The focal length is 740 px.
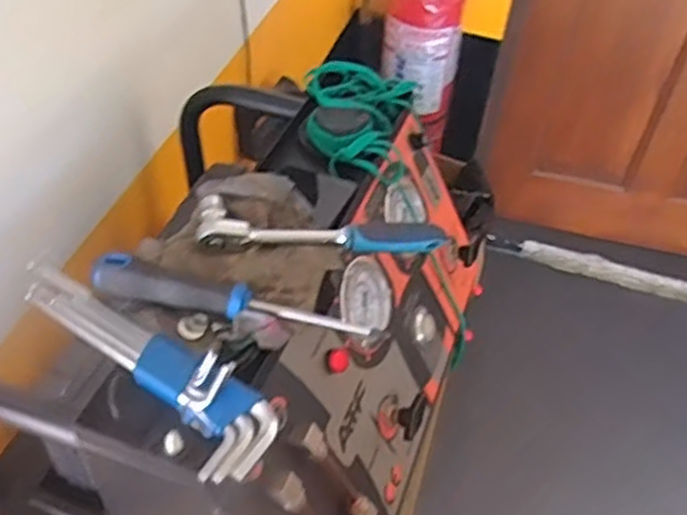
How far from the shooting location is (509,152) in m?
1.76

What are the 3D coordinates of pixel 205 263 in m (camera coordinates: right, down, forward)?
(-0.100, 0.004, 0.535)

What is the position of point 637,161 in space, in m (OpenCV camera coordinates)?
(0.681, -0.221, 1.714)

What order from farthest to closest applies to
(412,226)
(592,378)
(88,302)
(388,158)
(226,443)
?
(592,378)
(388,158)
(412,226)
(88,302)
(226,443)

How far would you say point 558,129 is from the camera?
1.69 m

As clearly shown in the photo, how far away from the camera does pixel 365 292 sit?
0.62 metres

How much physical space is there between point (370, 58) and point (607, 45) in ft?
1.64

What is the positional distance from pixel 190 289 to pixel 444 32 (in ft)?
3.48

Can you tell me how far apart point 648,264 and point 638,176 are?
228mm

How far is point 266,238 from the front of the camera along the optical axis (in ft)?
1.79

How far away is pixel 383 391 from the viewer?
63.6 cm

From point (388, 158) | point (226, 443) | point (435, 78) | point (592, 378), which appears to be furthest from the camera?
point (592, 378)

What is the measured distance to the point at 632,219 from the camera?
1.80m

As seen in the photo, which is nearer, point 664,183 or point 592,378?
point 664,183

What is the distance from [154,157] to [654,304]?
1.39 m

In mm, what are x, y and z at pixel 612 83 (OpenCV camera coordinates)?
(585, -377, 1610)

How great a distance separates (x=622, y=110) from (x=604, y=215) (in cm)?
27.9

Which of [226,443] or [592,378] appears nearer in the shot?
[226,443]

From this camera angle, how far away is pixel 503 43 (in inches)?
60.54

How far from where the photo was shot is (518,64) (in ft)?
5.27

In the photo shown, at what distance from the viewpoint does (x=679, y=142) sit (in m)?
1.66

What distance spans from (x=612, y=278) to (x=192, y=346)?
1.55 m

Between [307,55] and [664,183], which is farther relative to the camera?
[664,183]
